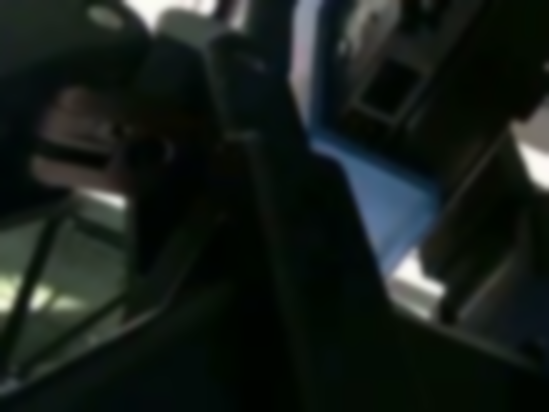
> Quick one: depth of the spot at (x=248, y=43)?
11.6 centimeters.
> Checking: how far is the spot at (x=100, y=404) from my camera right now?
6.9 centimeters.
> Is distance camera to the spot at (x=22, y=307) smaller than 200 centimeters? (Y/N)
Y.
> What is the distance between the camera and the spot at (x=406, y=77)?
10.8 centimeters.
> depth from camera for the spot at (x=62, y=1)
10.2 centimeters.
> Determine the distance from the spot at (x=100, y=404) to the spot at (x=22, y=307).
140.7 centimeters.
